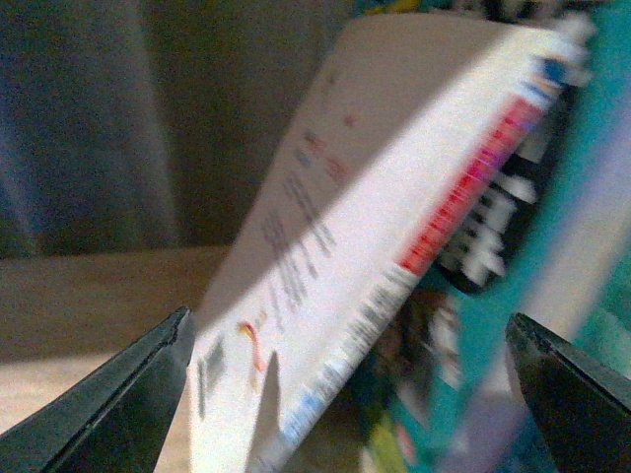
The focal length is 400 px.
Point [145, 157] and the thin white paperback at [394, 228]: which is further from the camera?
point [145, 157]
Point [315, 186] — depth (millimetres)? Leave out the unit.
171
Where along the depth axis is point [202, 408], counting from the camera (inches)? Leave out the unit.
8.1
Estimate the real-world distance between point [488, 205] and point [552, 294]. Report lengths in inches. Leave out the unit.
1.2
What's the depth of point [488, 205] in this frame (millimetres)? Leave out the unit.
111
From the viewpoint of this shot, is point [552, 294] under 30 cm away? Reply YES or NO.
YES.
